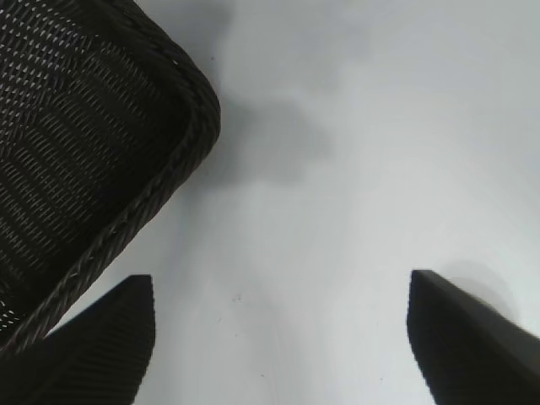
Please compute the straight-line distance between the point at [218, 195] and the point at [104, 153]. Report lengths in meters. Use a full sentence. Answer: The actual distance between the point at [218, 195] and the point at [104, 153] is close to 0.103 meters.
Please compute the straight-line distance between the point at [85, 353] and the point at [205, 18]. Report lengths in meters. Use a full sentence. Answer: The actual distance between the point at [85, 353] and the point at [205, 18] is close to 0.309 meters.
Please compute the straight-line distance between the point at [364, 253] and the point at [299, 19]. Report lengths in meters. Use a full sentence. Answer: The actual distance between the point at [364, 253] and the point at [299, 19] is close to 0.179 meters.
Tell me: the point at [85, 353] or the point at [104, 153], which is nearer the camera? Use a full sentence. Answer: Weighing the point at [85, 353] against the point at [104, 153] for camera distance, the nearer is the point at [85, 353].
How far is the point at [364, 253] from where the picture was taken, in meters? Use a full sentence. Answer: In this image, the depth of the point at [364, 253] is roughly 0.313 meters.
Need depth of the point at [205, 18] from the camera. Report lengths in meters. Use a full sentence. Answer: Looking through the camera, the point at [205, 18] is about 0.342 meters away.
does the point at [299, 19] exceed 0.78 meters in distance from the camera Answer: No.
